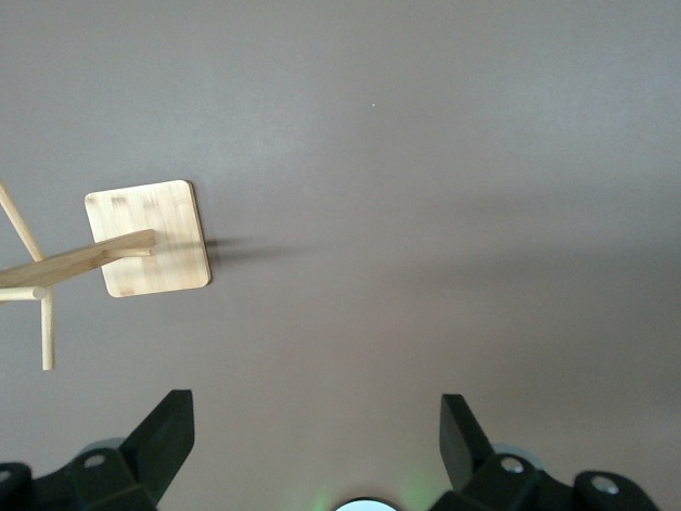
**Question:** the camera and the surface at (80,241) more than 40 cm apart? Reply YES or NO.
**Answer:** YES

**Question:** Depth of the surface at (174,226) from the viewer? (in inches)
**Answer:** around 24.0 in

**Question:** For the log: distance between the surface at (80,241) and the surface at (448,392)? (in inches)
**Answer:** around 24.1 in

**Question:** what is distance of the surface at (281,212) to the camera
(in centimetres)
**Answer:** around 61.2 cm

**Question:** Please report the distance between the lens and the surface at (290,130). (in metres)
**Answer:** around 0.588 m

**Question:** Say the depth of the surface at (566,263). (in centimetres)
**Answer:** around 61.1 cm

